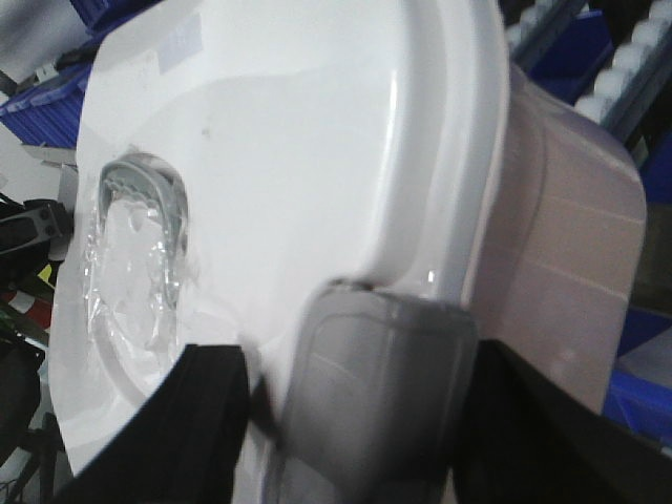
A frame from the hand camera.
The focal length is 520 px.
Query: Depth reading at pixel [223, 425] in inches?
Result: 3.2
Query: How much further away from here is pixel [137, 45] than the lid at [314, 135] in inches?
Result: 4.0
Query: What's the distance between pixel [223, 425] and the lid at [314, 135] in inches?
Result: 2.5
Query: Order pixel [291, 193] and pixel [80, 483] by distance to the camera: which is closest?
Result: pixel [80, 483]
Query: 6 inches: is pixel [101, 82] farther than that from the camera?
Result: yep
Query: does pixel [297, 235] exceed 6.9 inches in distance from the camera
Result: nope
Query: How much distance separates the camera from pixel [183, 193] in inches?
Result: 6.4
